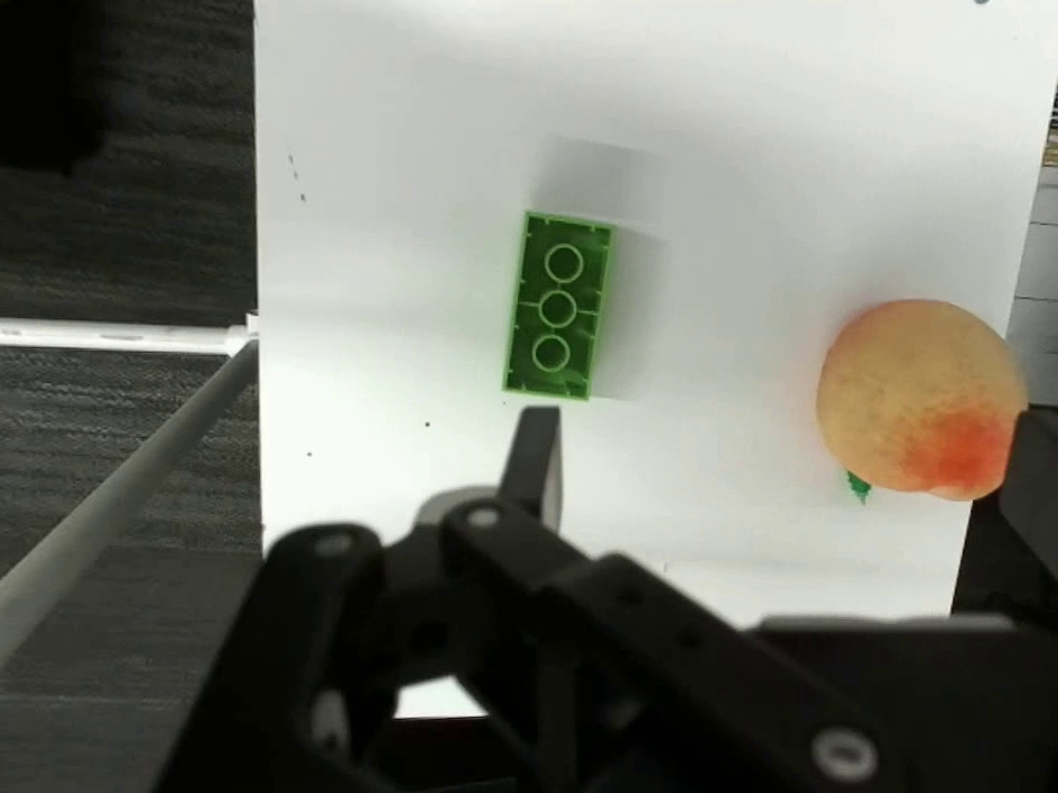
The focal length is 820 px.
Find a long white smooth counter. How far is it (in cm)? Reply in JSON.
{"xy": [393, 268], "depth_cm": 30.3}
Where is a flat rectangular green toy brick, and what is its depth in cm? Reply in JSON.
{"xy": [558, 306], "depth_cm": 29.8}
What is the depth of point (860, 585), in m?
0.37
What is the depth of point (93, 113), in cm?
97.3
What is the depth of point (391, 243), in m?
0.30
